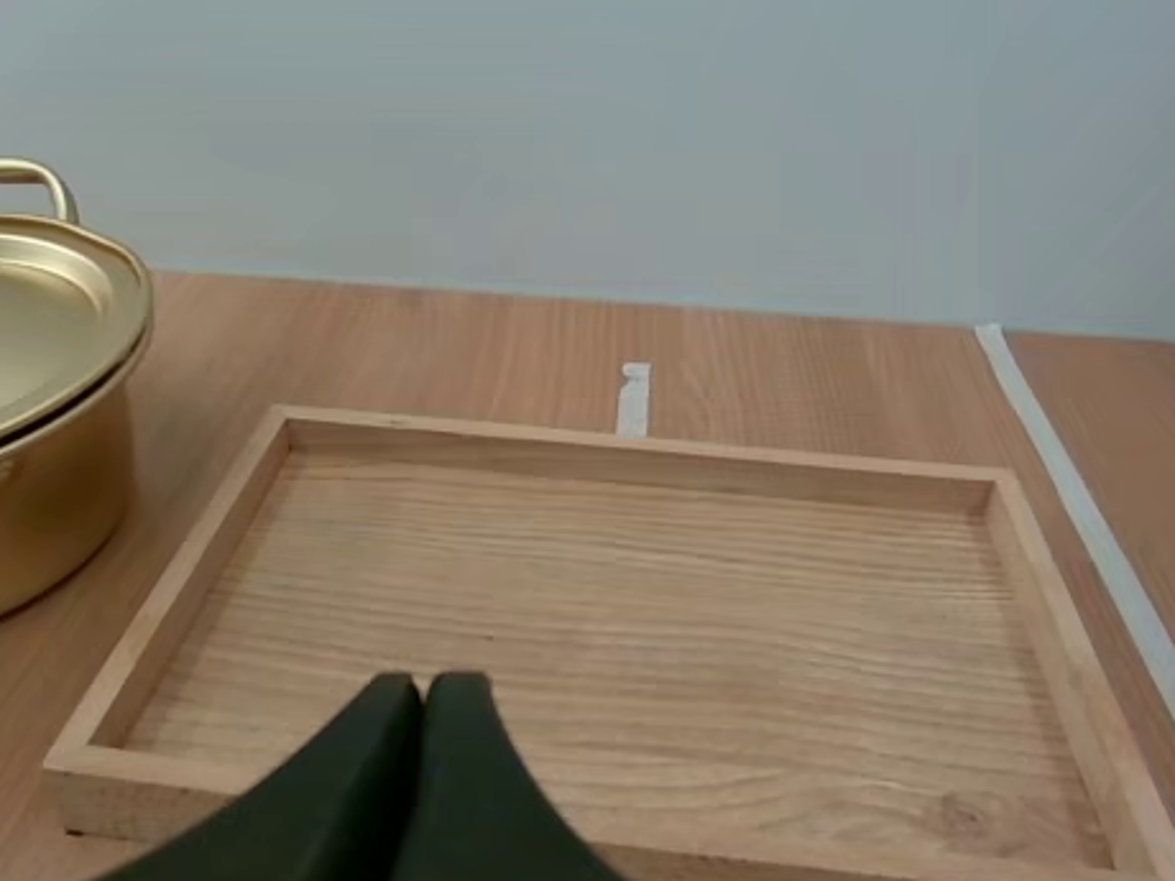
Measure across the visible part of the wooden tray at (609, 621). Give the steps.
Physical size ~ 25.8 cm
Opposite edges: (139, 611), (1126, 729)
Size in pixels = sqrt((1126 - 139)**2 + (729 - 611)**2) = 994 px
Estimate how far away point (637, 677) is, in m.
0.28
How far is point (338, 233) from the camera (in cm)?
47.8
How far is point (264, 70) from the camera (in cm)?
43.4
